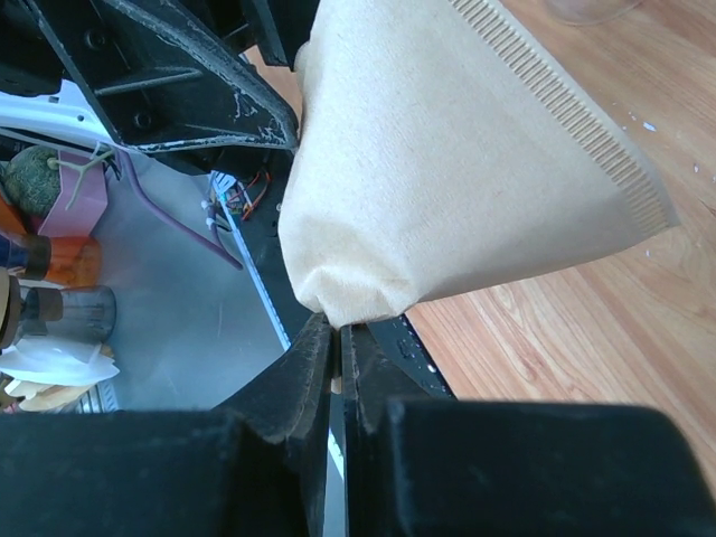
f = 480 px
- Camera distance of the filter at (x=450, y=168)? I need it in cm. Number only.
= 11.4
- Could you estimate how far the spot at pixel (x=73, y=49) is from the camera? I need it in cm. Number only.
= 15.2
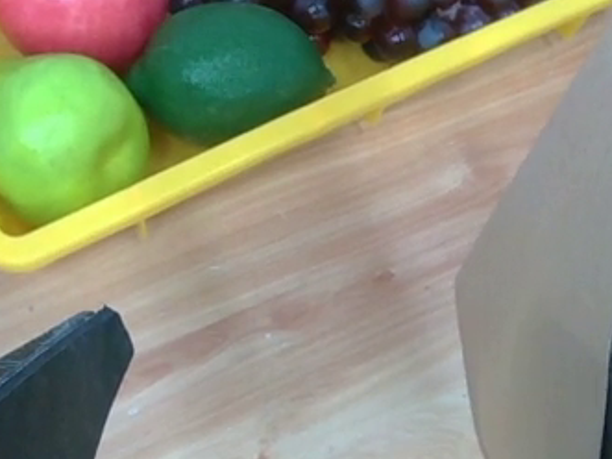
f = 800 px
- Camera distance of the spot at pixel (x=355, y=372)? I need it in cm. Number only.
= 37.5
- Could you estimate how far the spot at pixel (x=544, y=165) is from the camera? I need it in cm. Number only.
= 13.7
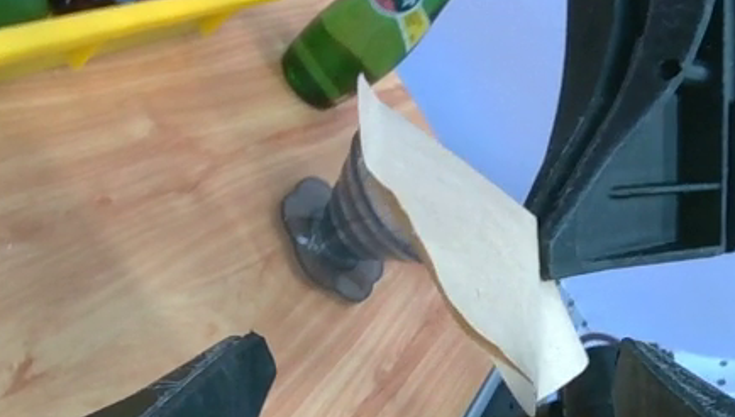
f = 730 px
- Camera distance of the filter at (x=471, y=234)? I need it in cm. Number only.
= 18.5
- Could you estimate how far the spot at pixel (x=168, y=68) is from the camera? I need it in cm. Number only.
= 50.3
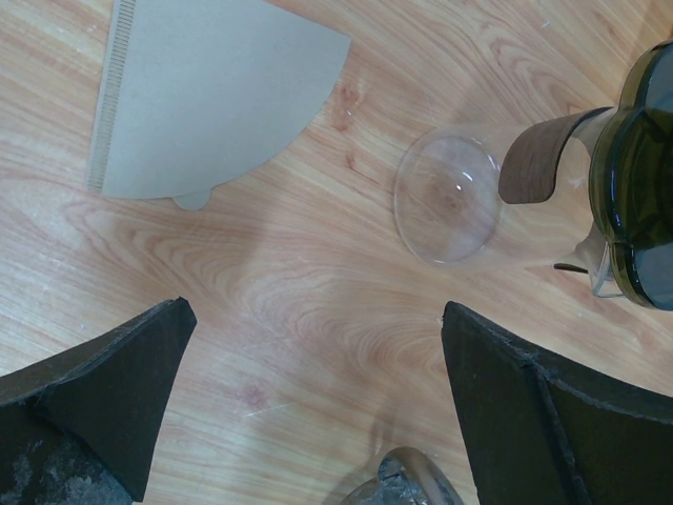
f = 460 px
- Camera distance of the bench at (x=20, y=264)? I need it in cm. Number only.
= 19.7
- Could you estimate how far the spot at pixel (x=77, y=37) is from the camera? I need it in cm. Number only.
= 19.9
